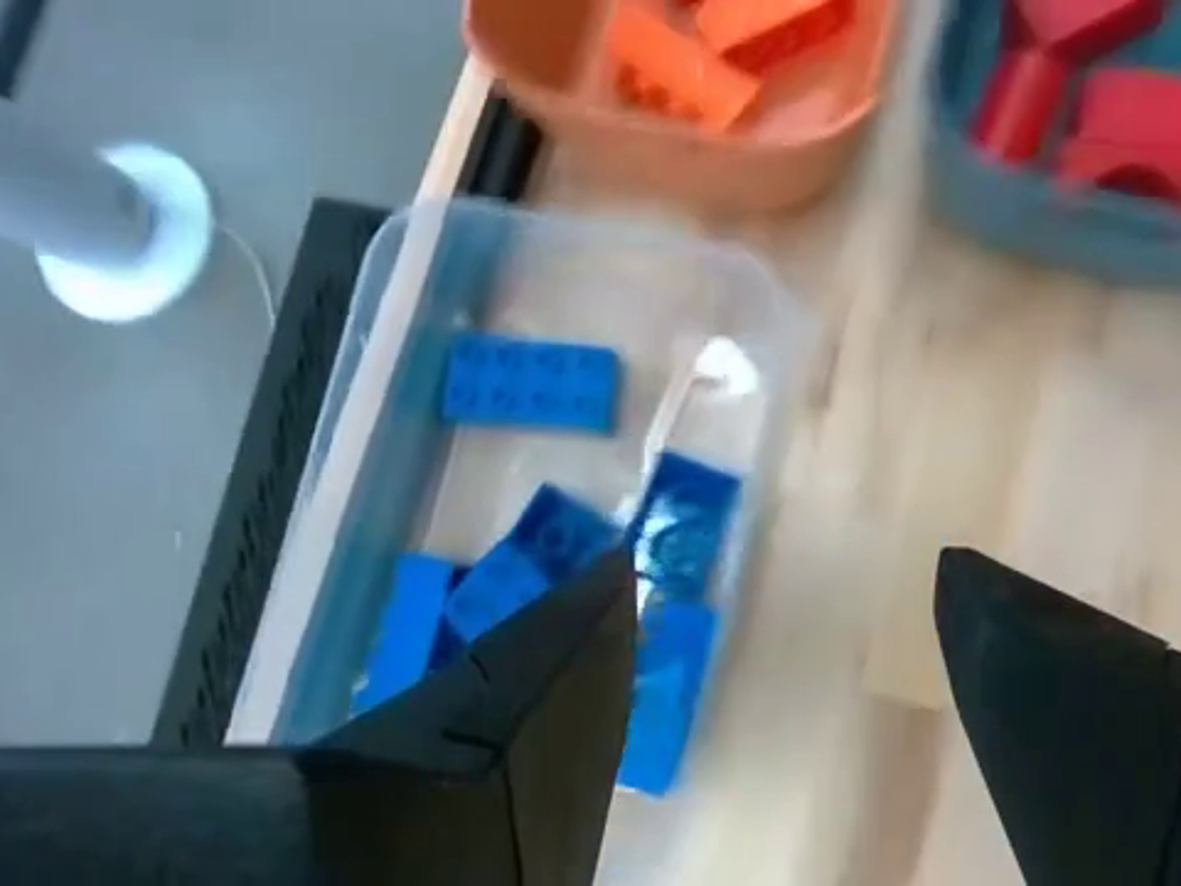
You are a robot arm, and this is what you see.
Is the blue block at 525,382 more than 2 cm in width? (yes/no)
Yes.
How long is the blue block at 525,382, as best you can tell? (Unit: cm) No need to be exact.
Roughly 7 cm.
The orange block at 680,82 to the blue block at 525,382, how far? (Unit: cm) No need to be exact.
Estimated: 13 cm.
